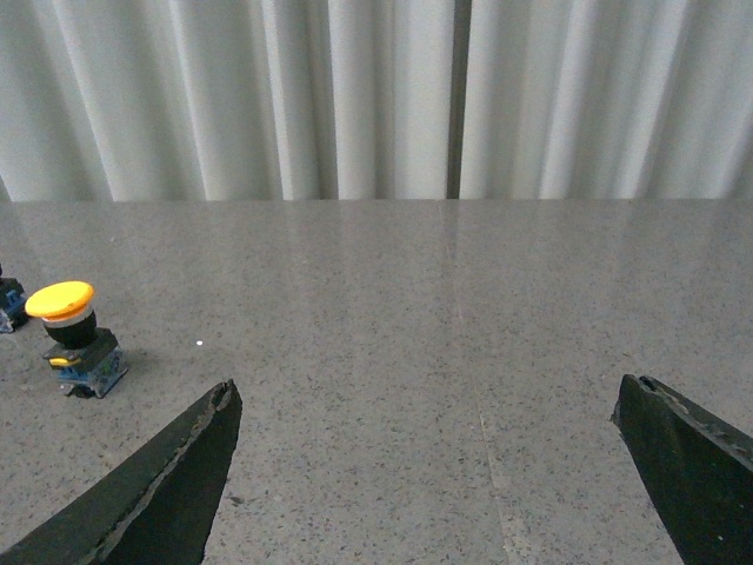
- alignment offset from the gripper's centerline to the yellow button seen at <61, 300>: 0.213 metres left and 0.088 metres down.
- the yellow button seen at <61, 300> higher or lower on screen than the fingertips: Higher.
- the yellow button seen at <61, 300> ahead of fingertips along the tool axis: 0.180 metres.
